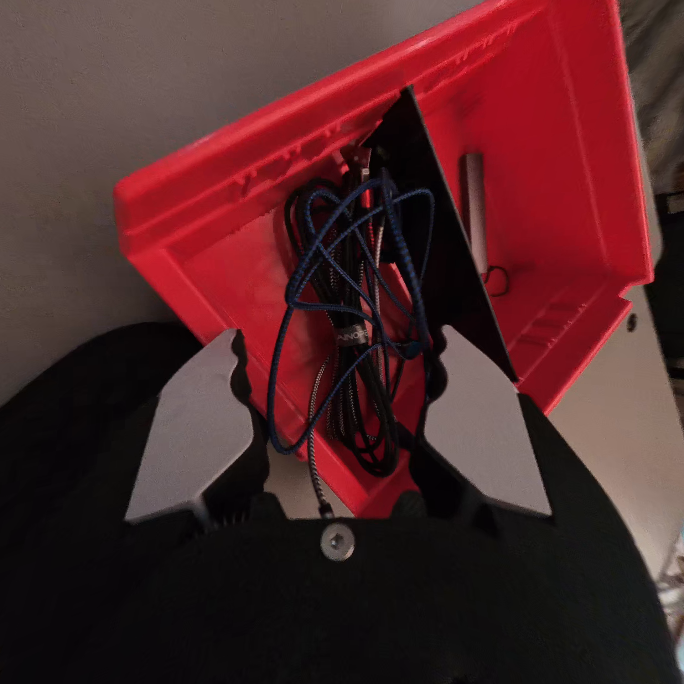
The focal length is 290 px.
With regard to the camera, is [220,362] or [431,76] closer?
[220,362]

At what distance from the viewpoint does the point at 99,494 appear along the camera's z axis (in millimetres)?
62

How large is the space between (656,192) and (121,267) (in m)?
2.997

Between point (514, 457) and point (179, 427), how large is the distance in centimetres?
8.5

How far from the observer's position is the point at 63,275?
15.4cm

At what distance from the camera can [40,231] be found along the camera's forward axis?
0.147m

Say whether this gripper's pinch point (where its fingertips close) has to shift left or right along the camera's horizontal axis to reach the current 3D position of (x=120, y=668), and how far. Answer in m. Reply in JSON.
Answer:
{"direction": "left", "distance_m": 0.028}

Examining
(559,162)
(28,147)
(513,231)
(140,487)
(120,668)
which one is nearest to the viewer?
(120,668)

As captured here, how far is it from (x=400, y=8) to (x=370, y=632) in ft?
1.131

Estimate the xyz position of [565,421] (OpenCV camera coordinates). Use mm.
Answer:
(348, 123, 447)

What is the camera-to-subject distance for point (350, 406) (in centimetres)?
21.6

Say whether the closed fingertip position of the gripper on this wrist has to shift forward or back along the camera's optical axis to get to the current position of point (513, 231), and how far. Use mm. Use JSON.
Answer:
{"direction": "forward", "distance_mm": 137}

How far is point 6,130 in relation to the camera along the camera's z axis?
138mm

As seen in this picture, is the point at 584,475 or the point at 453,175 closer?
the point at 584,475

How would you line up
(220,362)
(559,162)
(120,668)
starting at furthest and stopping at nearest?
1. (559,162)
2. (220,362)
3. (120,668)

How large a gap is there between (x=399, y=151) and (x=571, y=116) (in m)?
0.147

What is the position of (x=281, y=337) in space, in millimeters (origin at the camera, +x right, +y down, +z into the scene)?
(-31, -2, 148)

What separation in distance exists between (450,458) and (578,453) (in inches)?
23.05

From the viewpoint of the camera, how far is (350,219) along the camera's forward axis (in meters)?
0.174

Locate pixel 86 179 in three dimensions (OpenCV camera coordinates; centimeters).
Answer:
(-13.6, -8.6, 15.3)

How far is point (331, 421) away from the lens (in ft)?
0.726

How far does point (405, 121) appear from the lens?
14.8cm

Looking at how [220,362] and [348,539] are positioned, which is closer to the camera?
[348,539]

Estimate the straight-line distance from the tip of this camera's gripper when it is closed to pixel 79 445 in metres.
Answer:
0.150

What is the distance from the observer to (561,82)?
19.7cm

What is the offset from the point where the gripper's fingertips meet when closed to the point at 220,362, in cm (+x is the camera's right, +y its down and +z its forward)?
(-4.2, 1.4, -4.4)

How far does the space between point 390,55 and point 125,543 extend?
0.166 meters
